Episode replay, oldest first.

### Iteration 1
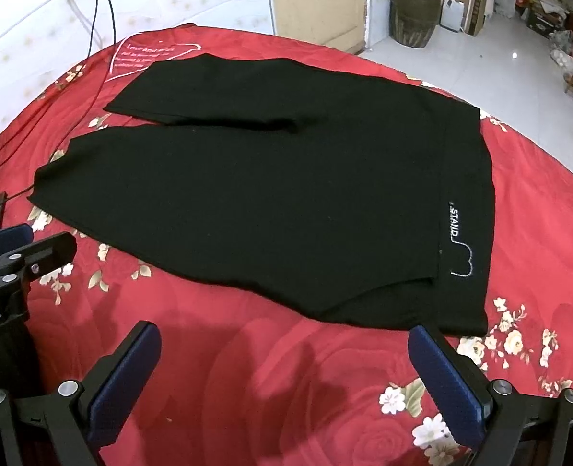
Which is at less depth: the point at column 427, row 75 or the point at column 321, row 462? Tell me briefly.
Closer: the point at column 321, row 462
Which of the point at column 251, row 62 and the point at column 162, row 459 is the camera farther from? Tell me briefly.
The point at column 251, row 62 is further away.
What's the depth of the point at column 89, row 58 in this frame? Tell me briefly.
49.0 centimetres from the camera.

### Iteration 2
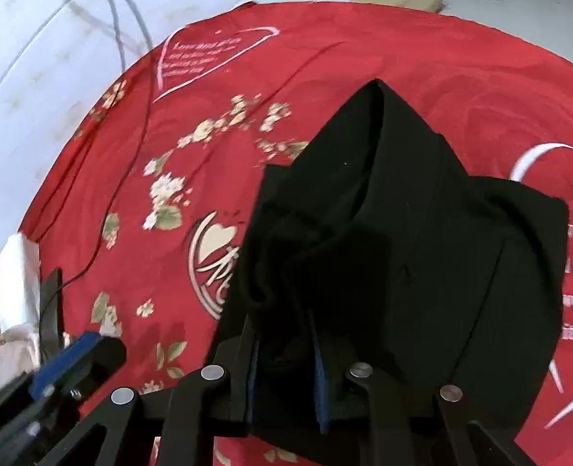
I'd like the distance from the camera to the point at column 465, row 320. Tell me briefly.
I'd estimate 13.6 centimetres.
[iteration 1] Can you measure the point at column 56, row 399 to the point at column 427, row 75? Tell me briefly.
My estimate is 190.0 centimetres.

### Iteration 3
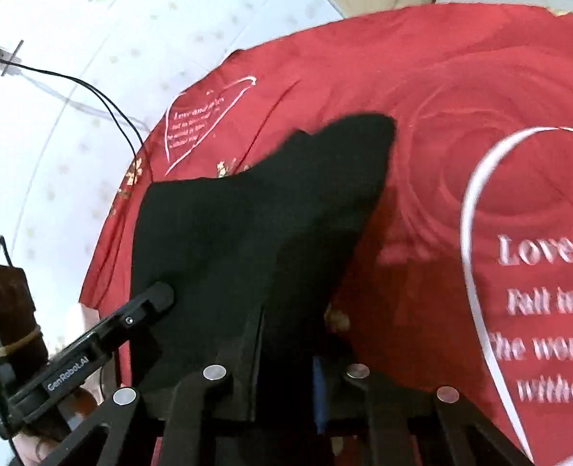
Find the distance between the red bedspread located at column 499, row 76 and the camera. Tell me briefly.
Around 14.9 centimetres.
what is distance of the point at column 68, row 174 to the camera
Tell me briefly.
Somewhere near 47.0 centimetres.
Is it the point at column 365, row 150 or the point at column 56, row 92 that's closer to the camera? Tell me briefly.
The point at column 365, row 150, it seems.
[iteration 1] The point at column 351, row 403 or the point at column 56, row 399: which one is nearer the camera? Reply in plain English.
The point at column 56, row 399, by the look of it.
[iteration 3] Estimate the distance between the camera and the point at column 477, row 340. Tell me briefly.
It's 12.1 centimetres away.
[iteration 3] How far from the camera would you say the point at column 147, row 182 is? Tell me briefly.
I'd say 51.6 centimetres.
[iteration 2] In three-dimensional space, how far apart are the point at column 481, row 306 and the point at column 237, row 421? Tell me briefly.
That's roughly 14.3 centimetres.
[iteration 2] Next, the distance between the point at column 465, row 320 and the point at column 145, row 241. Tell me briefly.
About 29.6 centimetres apart.
